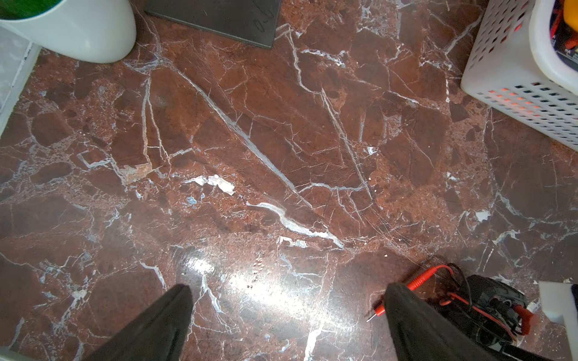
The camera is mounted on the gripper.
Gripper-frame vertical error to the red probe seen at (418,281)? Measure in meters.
down: 0.13 meters
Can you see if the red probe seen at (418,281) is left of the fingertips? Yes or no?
no
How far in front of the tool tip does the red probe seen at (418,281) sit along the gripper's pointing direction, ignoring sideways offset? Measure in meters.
0.11 meters
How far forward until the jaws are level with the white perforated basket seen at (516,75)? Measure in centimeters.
15 centimeters
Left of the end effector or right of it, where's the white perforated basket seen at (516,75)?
right
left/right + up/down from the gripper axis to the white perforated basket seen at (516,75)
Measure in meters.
right: 0.22 meters / up: 0.08 meters
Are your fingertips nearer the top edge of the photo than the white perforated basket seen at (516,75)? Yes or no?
no
